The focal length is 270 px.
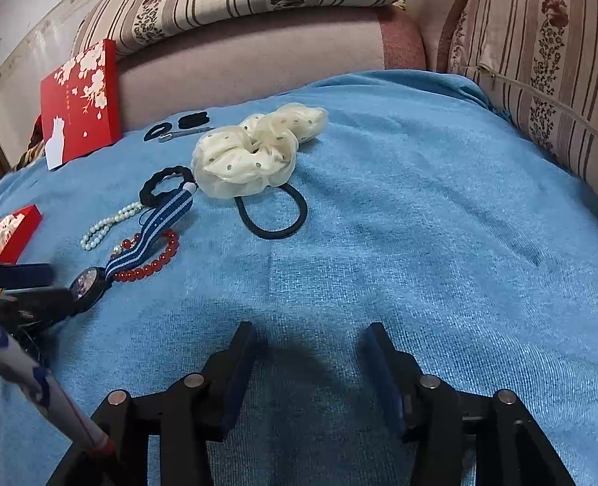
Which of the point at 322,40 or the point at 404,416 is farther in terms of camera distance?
the point at 322,40

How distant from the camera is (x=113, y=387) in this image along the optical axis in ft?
0.36

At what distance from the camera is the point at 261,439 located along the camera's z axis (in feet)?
0.29

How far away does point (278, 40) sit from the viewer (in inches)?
15.95

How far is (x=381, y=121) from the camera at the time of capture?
0.27 m

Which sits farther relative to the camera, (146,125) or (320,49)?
(146,125)

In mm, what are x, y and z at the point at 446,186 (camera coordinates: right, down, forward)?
(114, -45, 186)

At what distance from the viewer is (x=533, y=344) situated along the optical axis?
87mm

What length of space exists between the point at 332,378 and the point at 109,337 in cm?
13.8

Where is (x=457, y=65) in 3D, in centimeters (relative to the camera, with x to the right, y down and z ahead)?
(28.6, -33.4, 35.7)

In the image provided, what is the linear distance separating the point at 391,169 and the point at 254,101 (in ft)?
1.04

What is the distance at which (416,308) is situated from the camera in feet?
0.39

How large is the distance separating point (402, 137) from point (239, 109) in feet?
0.87

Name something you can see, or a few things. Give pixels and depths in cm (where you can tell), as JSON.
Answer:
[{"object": "red lid", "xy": [80, 99]}, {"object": "black hair tie", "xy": [270, 213]}, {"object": "watch", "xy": [87, 284], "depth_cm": 15.8}]

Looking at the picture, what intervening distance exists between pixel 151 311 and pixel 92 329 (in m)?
0.05

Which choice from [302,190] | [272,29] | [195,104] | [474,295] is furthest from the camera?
[195,104]

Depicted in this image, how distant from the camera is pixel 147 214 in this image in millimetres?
219

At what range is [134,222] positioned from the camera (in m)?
0.21
